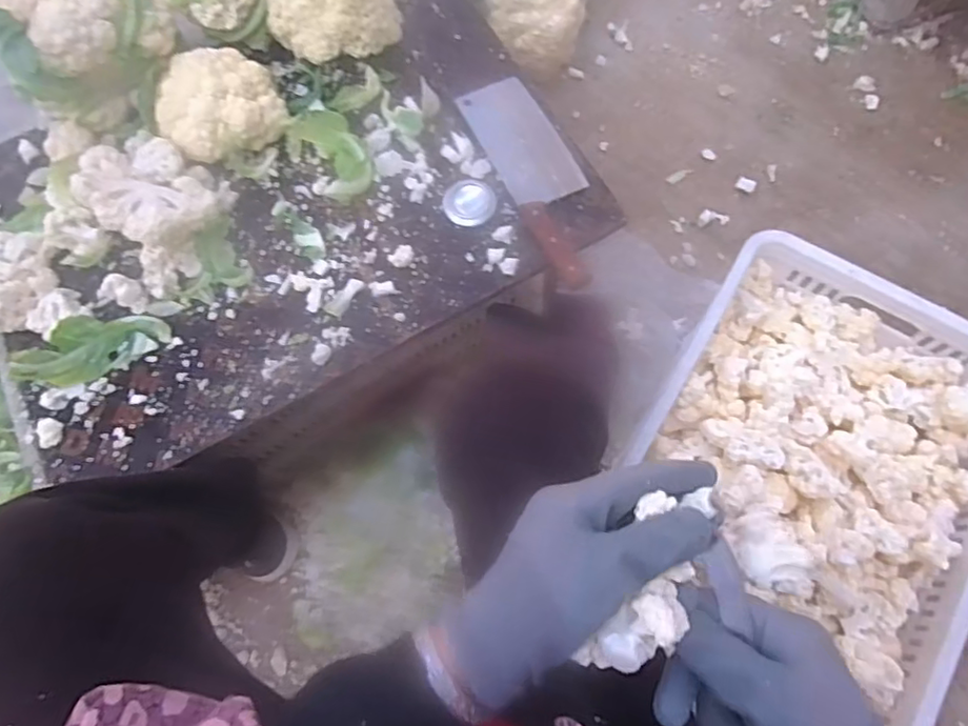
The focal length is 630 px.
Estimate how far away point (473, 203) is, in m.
0.740
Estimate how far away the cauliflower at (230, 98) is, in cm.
75.3
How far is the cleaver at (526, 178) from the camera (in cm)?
75.6
